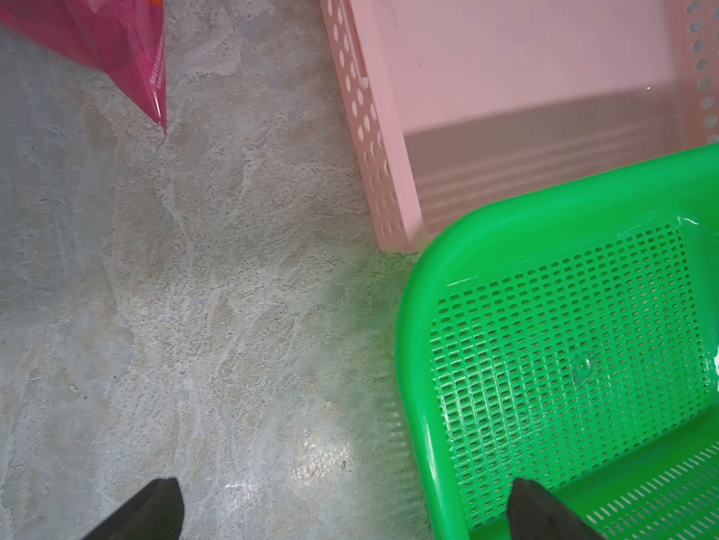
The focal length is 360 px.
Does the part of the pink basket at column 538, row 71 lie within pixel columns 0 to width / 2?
no
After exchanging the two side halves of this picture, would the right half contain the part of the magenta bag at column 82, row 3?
yes
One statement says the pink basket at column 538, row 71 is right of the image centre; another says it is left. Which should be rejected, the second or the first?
the second
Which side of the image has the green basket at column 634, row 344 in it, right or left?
right
